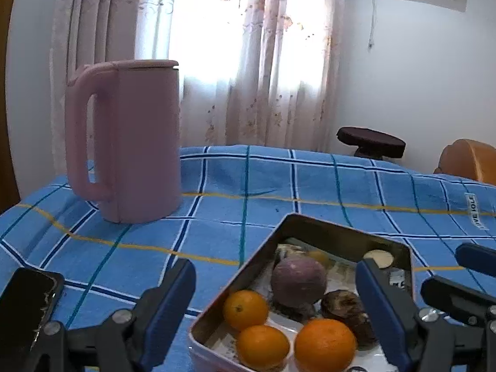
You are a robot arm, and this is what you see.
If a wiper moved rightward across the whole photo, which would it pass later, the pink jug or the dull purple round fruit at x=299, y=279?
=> the dull purple round fruit
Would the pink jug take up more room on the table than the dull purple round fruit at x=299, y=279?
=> yes
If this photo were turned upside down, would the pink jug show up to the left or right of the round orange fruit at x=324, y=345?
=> right
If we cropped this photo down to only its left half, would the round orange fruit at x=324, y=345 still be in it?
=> no
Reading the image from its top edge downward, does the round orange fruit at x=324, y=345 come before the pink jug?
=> no
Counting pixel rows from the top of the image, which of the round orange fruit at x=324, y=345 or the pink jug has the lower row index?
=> the pink jug
